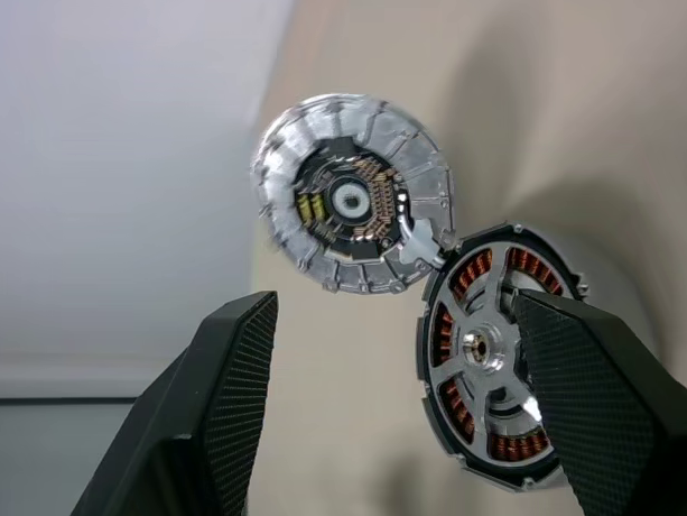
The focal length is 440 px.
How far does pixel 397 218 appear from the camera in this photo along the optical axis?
18.3 centimetres

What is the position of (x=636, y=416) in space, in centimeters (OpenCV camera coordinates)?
(4.3, 2.3, 6.4)

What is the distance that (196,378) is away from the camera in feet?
0.214

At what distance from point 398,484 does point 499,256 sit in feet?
0.583

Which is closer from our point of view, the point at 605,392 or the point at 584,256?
the point at 605,392

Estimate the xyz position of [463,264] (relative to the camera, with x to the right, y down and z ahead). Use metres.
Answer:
(0.048, 0.003, 0.176)

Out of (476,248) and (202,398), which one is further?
(476,248)

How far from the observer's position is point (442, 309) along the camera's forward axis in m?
0.187

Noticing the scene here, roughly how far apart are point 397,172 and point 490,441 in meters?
0.105

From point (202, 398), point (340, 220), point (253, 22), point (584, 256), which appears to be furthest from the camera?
point (253, 22)

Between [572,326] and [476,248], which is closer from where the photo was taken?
[572,326]

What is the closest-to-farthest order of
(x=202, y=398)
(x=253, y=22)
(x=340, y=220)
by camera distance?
(x=202, y=398), (x=340, y=220), (x=253, y=22)

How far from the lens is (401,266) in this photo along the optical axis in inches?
7.56

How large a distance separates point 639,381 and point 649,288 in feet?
0.263

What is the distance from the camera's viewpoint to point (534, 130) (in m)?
0.186

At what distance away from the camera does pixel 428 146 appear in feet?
0.527

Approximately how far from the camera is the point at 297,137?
0.177 m

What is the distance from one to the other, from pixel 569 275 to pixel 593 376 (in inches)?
2.46

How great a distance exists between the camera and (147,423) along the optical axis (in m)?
0.060

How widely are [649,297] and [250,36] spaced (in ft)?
2.253

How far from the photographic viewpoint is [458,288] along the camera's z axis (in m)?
0.180

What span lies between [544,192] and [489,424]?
0.093m

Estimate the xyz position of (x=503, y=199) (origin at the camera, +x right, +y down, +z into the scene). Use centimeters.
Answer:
(7.2, -2.6, 19.8)
